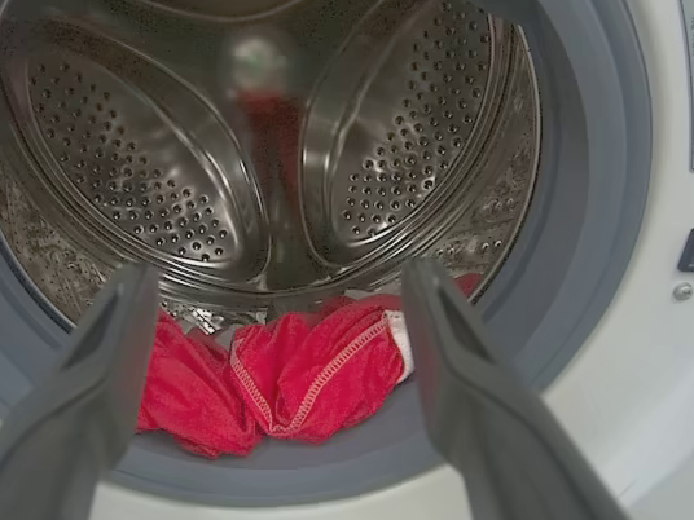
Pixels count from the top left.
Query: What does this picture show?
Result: A two-fingered gripper reaches toward red fabric with pale stitching at the opening of a front-loading machine with a metal drum.
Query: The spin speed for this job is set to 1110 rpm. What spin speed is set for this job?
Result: 1110 rpm
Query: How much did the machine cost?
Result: Can't tell from the photo.
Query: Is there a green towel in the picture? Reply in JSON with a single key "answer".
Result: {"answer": "no"}
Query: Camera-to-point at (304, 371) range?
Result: 373 mm.
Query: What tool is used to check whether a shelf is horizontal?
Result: A spirit level
